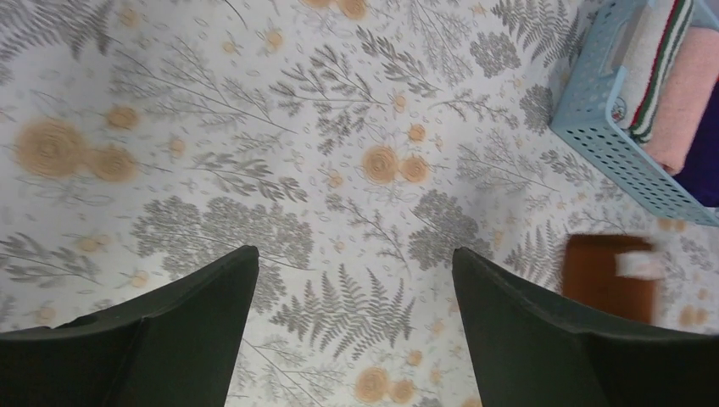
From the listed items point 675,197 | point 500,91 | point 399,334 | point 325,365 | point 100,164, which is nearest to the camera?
point 100,164

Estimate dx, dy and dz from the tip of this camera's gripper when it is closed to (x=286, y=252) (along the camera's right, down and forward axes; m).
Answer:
(-0.070, 0.024, 0.202)

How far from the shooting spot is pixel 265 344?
350mm

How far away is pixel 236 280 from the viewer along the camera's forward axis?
0.411 ft

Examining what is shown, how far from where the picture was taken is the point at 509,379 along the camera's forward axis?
0.096m

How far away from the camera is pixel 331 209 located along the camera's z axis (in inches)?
14.39

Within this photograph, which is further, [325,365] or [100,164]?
[325,365]

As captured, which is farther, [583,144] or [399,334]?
[583,144]

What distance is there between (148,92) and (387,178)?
23.1cm

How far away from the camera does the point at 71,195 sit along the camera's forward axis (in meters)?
0.286

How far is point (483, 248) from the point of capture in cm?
43.9

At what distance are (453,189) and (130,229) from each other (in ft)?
1.055

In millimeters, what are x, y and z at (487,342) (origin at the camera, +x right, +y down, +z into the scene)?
(39, 42, 112)

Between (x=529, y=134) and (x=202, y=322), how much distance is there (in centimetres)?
45.5

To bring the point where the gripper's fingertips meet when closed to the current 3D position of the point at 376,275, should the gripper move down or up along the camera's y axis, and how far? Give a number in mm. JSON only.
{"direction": "down", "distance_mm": 53}

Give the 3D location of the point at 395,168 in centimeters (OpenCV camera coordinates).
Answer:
(3.7, -4.1, 38.9)

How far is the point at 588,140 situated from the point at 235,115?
1.324 feet

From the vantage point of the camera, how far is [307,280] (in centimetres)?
36.1

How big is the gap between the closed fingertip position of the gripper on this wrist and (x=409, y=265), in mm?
264

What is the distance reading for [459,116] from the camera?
1.364 ft

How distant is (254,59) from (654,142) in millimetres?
466

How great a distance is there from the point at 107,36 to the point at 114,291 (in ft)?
0.677

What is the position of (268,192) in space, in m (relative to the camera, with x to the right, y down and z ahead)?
(-0.087, -0.013, 0.342)

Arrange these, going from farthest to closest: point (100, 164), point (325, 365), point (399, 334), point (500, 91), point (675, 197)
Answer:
point (675, 197) → point (500, 91) → point (399, 334) → point (325, 365) → point (100, 164)

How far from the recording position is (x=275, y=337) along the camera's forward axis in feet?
1.157

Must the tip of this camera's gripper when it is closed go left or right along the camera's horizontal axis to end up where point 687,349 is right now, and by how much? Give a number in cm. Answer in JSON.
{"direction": "right", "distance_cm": 4.3}

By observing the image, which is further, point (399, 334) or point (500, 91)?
point (500, 91)
